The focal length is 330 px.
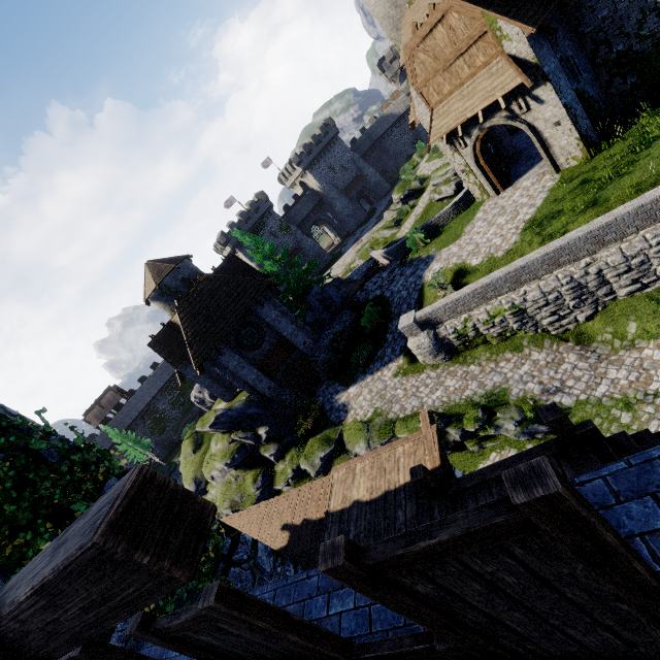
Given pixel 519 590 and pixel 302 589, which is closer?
pixel 519 590

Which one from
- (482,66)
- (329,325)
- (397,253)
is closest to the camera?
(482,66)

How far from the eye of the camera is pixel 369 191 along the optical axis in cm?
6600

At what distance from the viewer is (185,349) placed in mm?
30766

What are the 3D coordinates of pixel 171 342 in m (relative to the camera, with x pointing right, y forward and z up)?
(-14.89, 31.03, -1.21)

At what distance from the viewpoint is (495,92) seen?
47.3 ft

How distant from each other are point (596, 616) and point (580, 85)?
20082 millimetres

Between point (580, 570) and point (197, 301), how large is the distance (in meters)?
22.0

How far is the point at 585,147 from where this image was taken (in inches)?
573

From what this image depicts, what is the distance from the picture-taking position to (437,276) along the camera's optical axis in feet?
55.7

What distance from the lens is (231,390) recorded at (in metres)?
32.8

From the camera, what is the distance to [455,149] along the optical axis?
18.6m

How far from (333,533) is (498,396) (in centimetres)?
929

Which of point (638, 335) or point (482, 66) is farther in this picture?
point (482, 66)

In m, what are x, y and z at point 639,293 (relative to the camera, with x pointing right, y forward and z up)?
(11.78, 12.55, 1.39)

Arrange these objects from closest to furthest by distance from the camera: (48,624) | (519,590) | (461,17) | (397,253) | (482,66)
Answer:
(48,624) → (519,590) → (461,17) → (482,66) → (397,253)

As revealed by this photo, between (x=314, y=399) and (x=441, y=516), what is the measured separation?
623 inches

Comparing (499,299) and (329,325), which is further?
(329,325)

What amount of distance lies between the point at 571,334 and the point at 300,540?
45.0 ft

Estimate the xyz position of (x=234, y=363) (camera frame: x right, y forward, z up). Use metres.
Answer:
(-6.04, 20.91, -2.12)

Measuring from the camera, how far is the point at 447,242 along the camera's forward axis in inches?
790

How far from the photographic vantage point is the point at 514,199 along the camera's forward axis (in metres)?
17.5

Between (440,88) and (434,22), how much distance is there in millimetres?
2729
